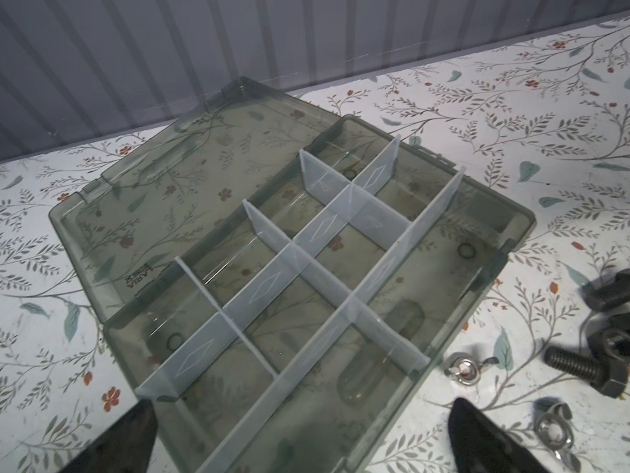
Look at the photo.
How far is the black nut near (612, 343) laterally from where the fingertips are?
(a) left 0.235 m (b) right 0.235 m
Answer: b
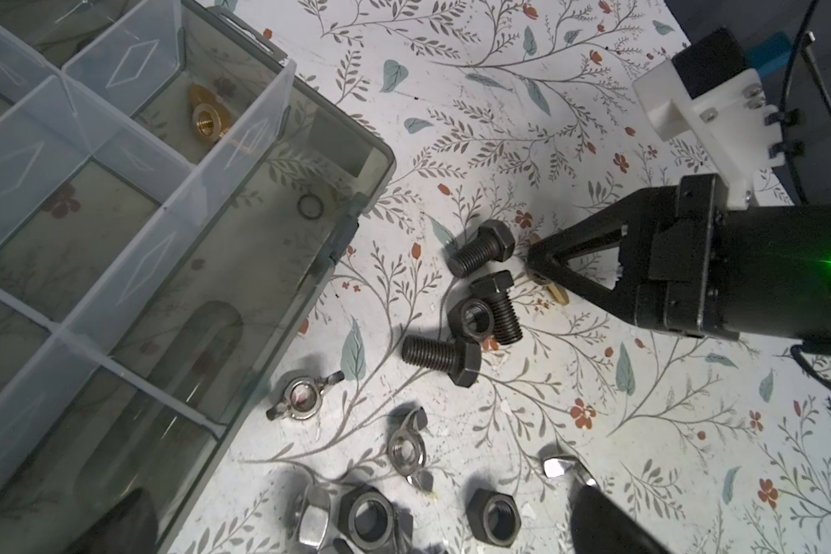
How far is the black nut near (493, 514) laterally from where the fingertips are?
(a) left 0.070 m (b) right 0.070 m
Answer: b
